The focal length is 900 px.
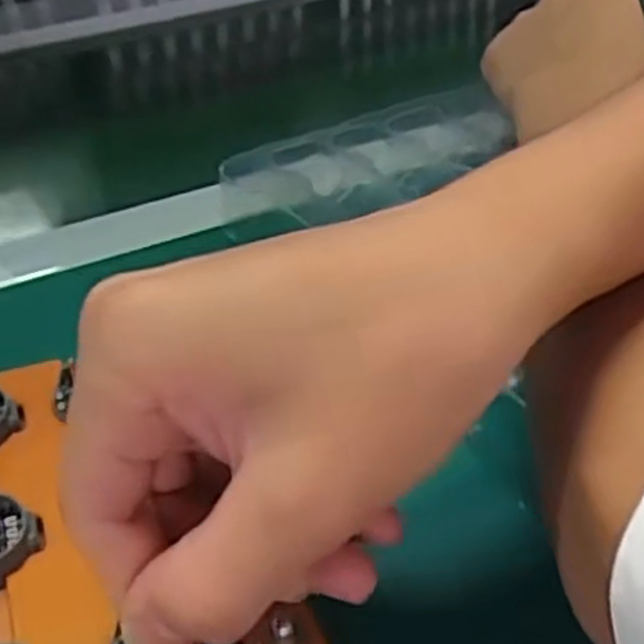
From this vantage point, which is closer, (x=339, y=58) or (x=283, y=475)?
(x=283, y=475)

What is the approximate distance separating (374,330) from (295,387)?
0.017 metres

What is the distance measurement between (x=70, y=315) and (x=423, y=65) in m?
1.194

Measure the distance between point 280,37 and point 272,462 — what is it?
1078 millimetres

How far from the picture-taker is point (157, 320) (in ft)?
0.531

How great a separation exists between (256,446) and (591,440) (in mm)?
70

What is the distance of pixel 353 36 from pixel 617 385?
3.702ft

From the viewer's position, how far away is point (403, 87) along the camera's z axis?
1497 millimetres

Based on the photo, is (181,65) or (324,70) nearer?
(181,65)

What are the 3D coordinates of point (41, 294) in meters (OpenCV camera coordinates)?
(-0.116, -0.011, 0.371)

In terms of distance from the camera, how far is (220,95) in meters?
1.246

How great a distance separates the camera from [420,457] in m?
0.164

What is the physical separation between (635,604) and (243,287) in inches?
3.53

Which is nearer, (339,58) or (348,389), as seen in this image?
(348,389)

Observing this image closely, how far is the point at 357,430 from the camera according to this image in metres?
0.159

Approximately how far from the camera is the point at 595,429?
0.183 meters

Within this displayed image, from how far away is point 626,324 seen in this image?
0.642ft

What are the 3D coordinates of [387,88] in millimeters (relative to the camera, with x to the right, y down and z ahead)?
(105, -375, 1468)

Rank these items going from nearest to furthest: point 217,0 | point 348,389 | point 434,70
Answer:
point 348,389, point 217,0, point 434,70

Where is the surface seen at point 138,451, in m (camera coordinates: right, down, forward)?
(-0.035, 0.024, 0.168)

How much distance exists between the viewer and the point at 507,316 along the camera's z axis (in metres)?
0.166

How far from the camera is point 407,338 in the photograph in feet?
0.524

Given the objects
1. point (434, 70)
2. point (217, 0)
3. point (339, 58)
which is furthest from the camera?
point (434, 70)
